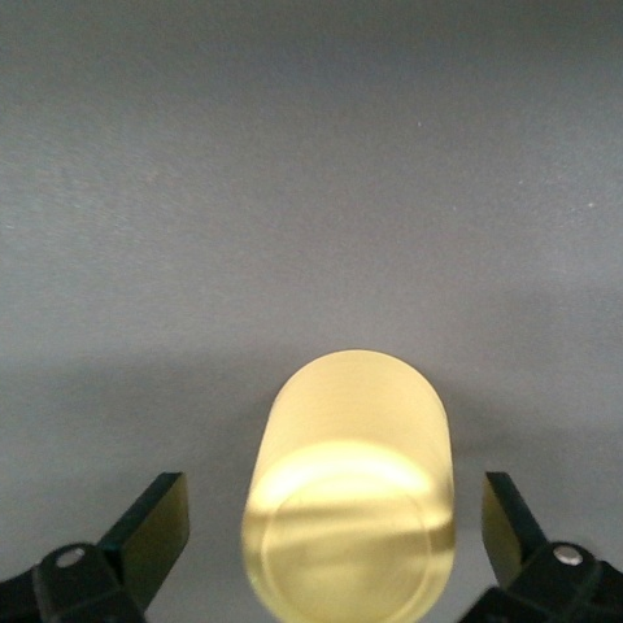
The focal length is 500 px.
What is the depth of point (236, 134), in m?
0.196
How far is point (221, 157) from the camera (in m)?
0.197
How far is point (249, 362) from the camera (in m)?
0.205
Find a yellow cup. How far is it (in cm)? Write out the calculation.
Position in the image: (349, 532)
Opposite edges: (251, 486), (452, 486)
Size in pixels = 452 - 251 = 201 px
Actual size ~ 5.5 cm
Distance from the camera = focal length * actual size / size in pixels = 500 * 5.5 / 201 = 13.7 cm
